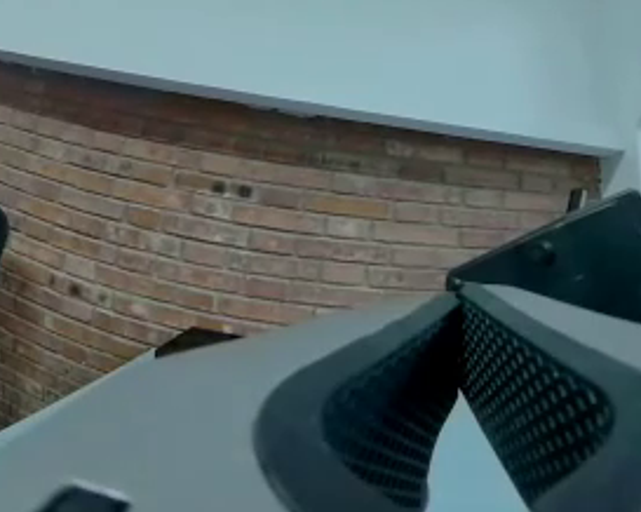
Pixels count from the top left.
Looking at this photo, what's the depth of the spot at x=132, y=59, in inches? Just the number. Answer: 32.9
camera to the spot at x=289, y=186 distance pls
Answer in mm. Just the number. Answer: 953
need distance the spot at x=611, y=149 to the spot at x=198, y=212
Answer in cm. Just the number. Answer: 115.9
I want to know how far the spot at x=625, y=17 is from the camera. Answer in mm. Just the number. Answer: 602
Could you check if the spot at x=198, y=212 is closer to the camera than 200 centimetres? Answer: Yes
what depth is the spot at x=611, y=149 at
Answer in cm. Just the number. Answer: 73.9
